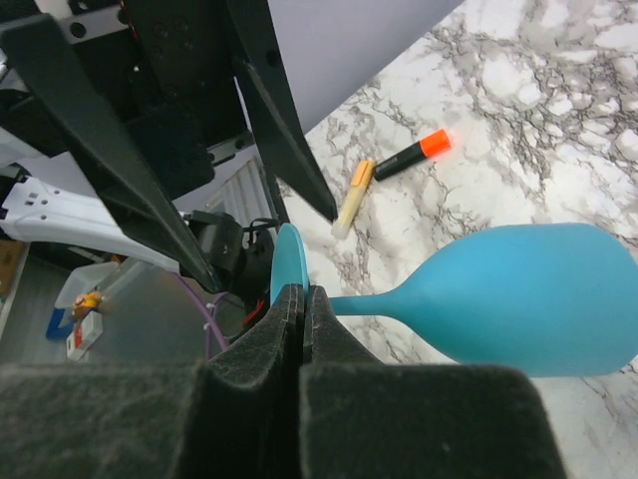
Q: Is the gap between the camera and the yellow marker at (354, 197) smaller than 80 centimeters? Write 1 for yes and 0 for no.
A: 1
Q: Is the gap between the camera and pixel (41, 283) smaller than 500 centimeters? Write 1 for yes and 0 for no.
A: 1
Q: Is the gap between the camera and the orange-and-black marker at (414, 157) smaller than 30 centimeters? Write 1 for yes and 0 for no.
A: 0
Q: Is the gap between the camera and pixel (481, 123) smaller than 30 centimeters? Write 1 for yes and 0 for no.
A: 0
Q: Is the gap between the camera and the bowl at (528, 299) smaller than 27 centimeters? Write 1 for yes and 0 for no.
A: 1
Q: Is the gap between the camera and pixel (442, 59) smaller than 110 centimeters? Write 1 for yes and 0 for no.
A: 1
